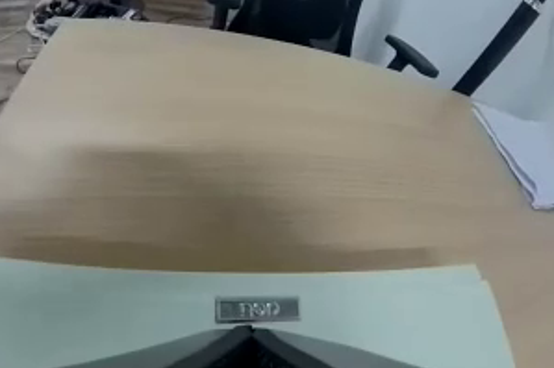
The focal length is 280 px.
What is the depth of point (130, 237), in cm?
17.3
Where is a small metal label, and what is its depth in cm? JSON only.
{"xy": [258, 311], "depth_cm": 11.7}
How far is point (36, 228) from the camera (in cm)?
15.9
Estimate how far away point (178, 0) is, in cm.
204.2
